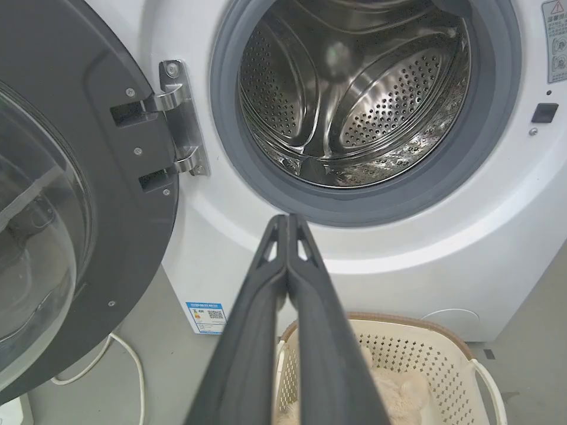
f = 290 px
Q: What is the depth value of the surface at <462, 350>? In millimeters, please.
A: 431mm
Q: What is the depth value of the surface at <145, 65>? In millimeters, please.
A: 305mm
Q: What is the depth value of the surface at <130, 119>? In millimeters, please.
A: 290mm
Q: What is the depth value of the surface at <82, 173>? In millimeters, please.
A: 276mm
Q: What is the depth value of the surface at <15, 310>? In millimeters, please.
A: 309mm
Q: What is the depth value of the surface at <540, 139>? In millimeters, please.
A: 316mm
